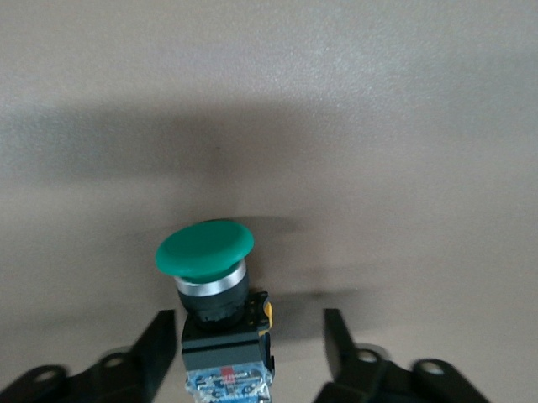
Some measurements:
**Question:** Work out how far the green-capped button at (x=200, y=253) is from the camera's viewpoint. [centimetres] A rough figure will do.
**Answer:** Its depth is about 12 cm.

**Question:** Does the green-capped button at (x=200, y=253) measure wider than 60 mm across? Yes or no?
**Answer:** No.

